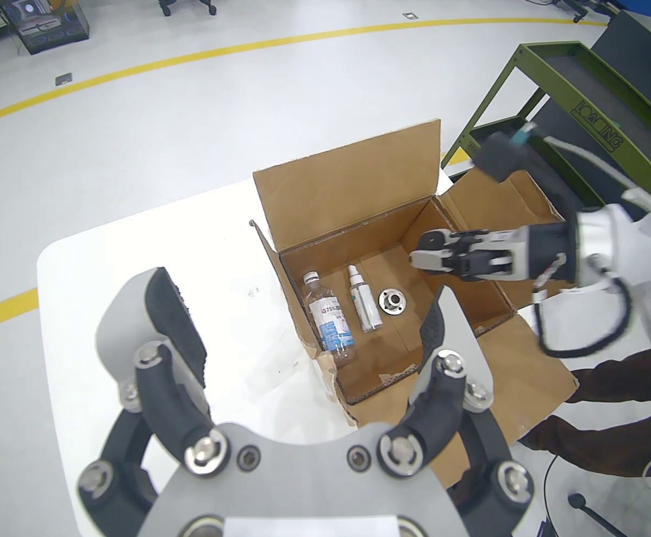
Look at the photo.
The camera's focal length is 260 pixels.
the surface at (448, 191) observed depth - 0.5 m
the surface at (226, 263) distance from lens - 0.5 m
viewer distance to the surface at (216, 107) - 1.6 m
distance from the surface at (448, 191) to the surface at (181, 49) - 2.3 m
camera-to-surface at (301, 13) distance - 2.2 m
